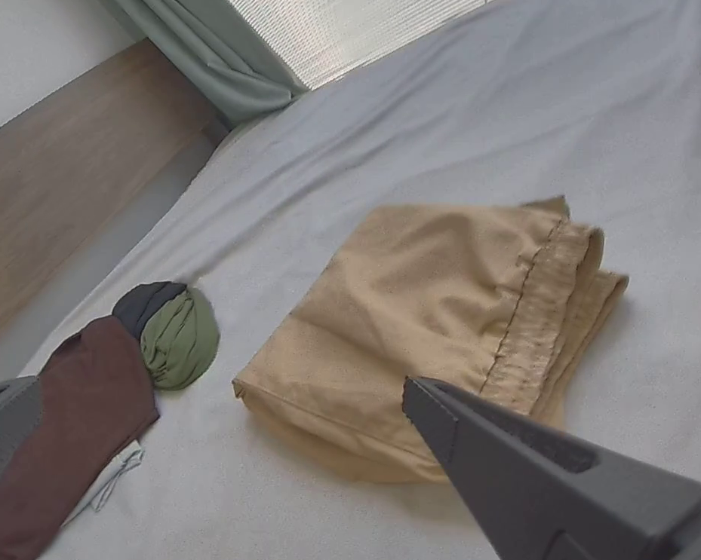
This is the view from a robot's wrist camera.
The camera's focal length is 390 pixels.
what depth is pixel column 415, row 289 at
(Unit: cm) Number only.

30.8

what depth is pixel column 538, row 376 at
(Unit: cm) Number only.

21.7

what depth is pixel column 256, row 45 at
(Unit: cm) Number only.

105.8

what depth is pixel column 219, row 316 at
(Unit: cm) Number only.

49.7

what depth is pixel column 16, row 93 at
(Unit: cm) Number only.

71.7

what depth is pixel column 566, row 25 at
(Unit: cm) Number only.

52.8

